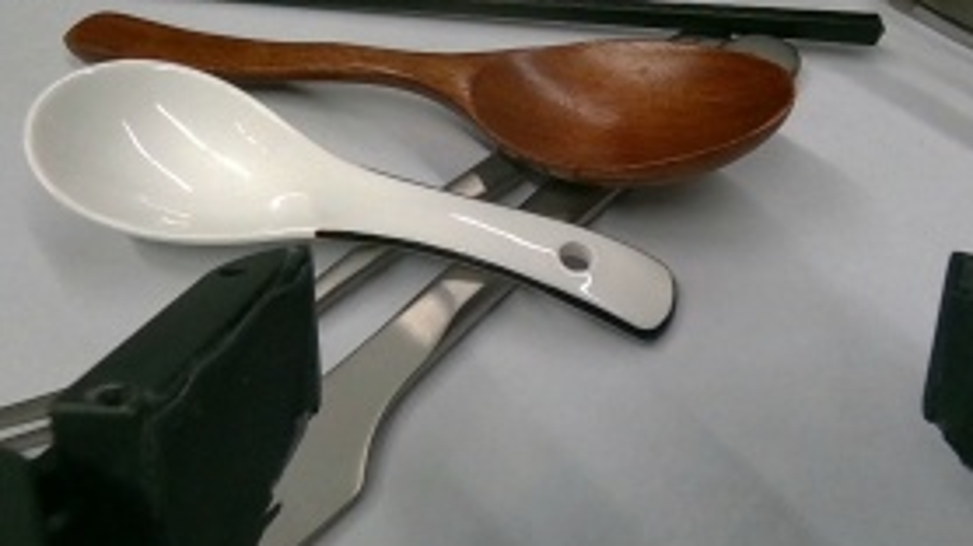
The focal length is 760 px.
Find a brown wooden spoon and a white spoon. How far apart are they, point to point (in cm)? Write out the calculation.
Brown wooden spoon: at (614, 113), depth ≈ 15.1 cm
White spoon: at (162, 152), depth ≈ 15.9 cm
Gap in the image plane ≈ 9.4 cm
Depth gap = 15.9 − 15.1 = 0.8 cm
Distance = √(gap in the image plane² + depth gap²) = √(9.4² + 0.8²) = 9.4 cm
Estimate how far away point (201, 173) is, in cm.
15.7
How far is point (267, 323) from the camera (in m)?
0.074
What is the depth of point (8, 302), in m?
0.153
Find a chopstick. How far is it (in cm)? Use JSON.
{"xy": [708, 19], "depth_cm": 19.1}
